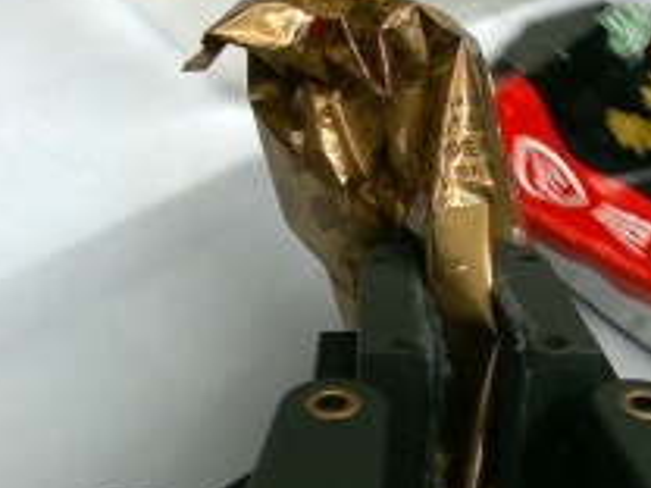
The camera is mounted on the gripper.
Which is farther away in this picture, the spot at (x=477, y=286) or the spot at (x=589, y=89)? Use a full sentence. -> In this photo, of the spot at (x=477, y=286) and the spot at (x=589, y=89), the more distant one is the spot at (x=589, y=89).
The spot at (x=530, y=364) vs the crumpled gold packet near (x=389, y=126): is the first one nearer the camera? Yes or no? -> Yes.
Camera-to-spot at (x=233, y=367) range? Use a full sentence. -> The distance between the lens and the spot at (x=233, y=367) is 16.8 cm.
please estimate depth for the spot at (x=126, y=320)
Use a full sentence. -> Along the camera's viewing axis, the spot at (x=126, y=320) is 17.4 cm out.
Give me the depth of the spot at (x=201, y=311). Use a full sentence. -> From where the picture was taken, the spot at (x=201, y=311) is about 17.8 cm away.
